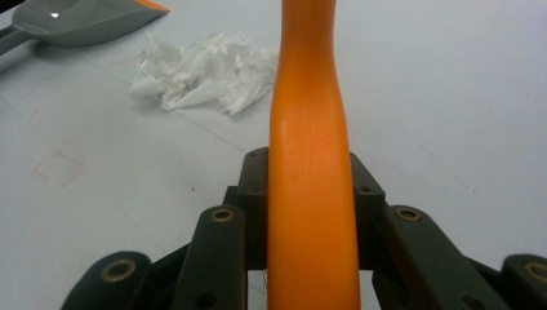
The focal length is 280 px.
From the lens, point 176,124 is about 254 mm away.
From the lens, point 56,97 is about 301 mm away.
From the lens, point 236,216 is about 72 mm away.
